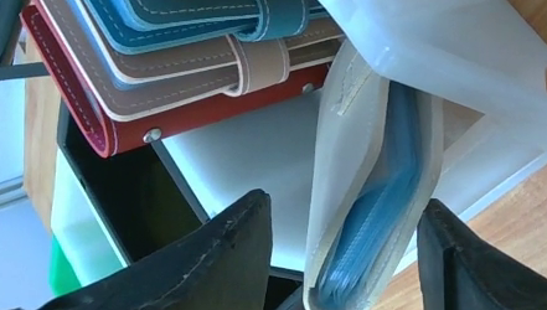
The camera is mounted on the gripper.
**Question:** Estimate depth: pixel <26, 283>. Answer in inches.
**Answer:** 34.3 inches.

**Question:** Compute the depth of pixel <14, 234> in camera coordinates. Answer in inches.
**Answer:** 35.4 inches.

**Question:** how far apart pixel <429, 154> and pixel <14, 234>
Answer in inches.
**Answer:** 34.9 inches.

